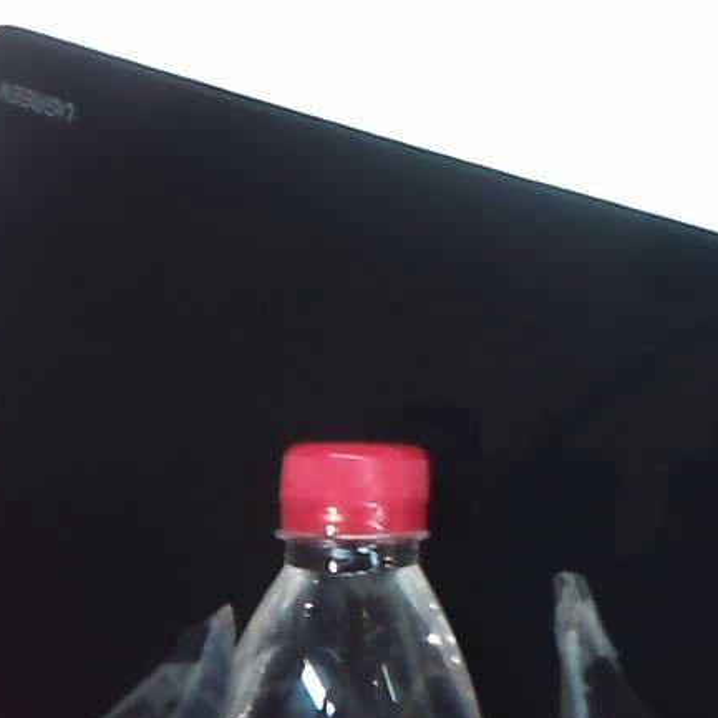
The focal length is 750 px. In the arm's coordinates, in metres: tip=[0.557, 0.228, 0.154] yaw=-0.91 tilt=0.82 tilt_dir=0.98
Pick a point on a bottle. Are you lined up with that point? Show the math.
Bottle: at (365, 649)
Spot straight below the gripper: (555, 572)
Error right in the picture ~ -0.031 m
Error up in the picture ~ -0.012 m
Picture right, in the arm's axes = (cos(yaw), sin(yaw)) = (cos(-0.91), sin(-0.91)) = (0.614, -0.790)
Picture up, in the arm's axes = (-sin(yaw), cos(yaw)) = (0.790, 0.614)
Move = error right * picture right + error up * picture up = -0.031 * (0.614, -0.790) + (-0.012) * (0.790, 0.614) = (-0.029, 0.017) m
Target = tip + move = (0.557, 0.228) + (-0.029, 0.017) = (0.528, 0.245) m
Length of the move = sqrt((-0.029)**2 + 0.017**2) = 0.034 m
Lined up (within 0.02 m)? 0.034 >= 0.02, so no
